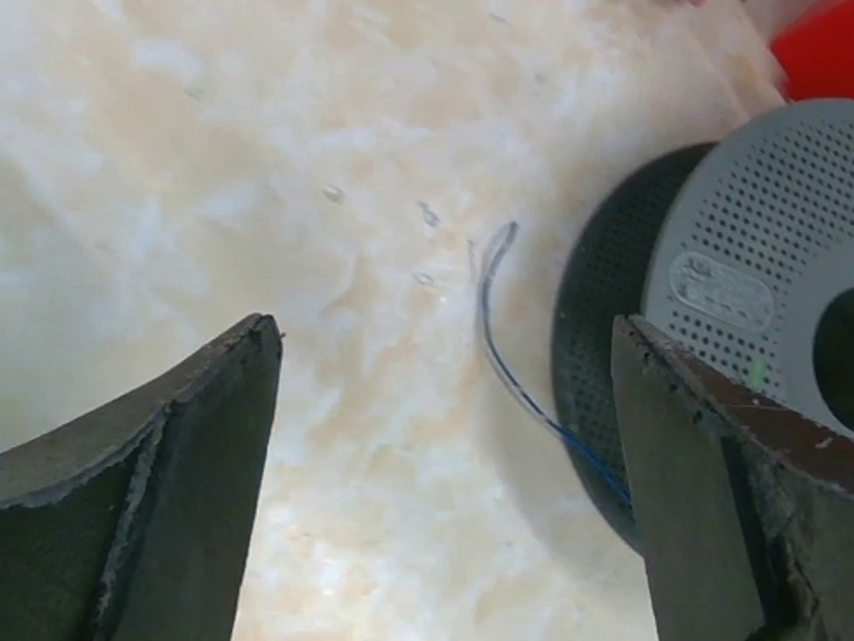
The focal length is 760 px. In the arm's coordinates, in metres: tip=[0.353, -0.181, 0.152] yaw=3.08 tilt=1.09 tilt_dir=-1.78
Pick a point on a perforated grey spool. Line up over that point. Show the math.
Perforated grey spool: at (837, 205)
Going straight down, the gripper lands at: (346, 362)
Gap right in the image: about 0.174 m
Gap up in the image: about 0.057 m
Image right, in the arm's axes = (cos(yaw), sin(yaw)) = (cos(3.08), sin(3.08)) = (-0.998, 0.062)
Image up, in the arm's axes = (-sin(yaw), cos(yaw)) = (-0.062, -0.998)
Move = gap right * image right + gap up * image up = 0.174 * (-0.998, 0.062) + 0.057 * (-0.062, -0.998) = (-0.177, -0.046) m
New position = tip + move = (0.353, -0.181) + (-0.177, -0.046) = (0.176, -0.227) m
Distance to move = sqrt((-0.177)^2 + (-0.046)^2) = 0.183 m
Lined up already (within 0.02 m)? 0.183 >= 0.02, so no
